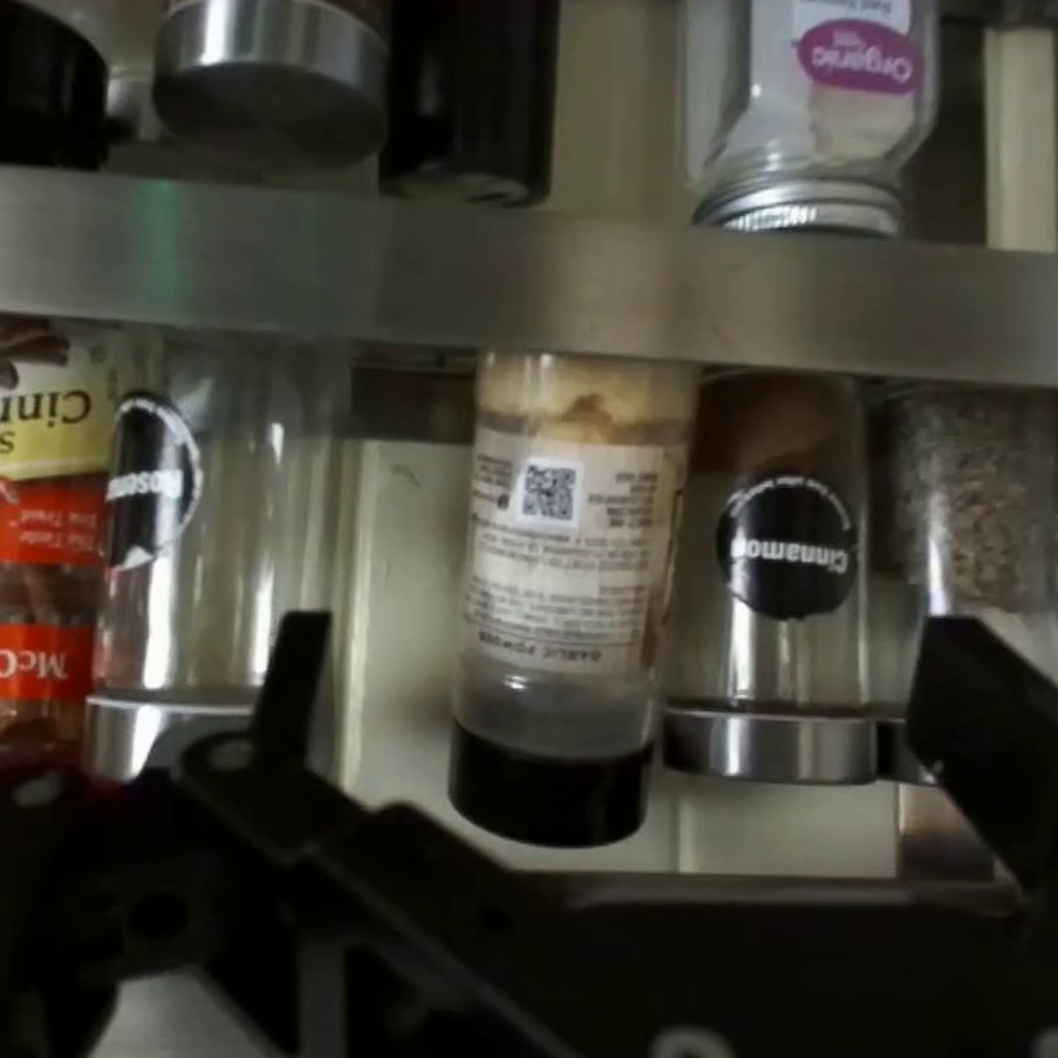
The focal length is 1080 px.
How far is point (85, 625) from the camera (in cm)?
21.2
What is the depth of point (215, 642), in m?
0.19
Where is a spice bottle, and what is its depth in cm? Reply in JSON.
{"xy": [569, 573], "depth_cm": 18.3}
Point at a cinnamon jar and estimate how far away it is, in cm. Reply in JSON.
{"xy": [766, 647], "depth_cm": 22.5}
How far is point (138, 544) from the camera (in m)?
0.19
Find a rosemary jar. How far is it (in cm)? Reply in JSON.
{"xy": [224, 559], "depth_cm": 18.6}
